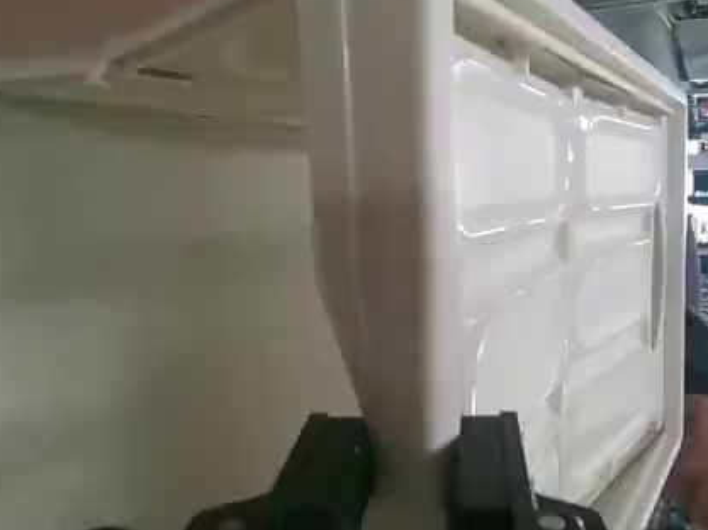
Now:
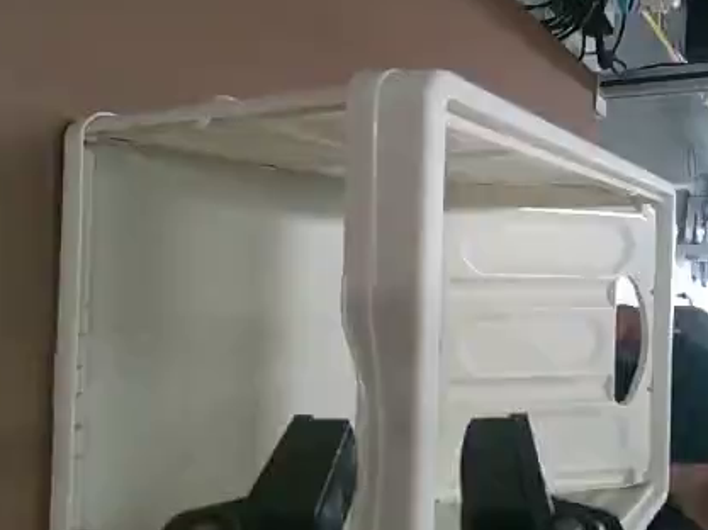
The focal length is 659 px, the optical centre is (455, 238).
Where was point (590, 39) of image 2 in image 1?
out of view
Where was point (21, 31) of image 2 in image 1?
out of view
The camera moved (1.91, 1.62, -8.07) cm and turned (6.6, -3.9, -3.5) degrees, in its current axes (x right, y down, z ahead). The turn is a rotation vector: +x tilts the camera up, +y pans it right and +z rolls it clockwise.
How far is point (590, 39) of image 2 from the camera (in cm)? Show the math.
Same point in image 1: out of view, so can't triangulate
Depth by eye ≈ 103.3 cm
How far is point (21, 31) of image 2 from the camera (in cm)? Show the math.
Same point in image 1: out of view, so can't triangulate
Depth by eye ≈ 33.0 cm
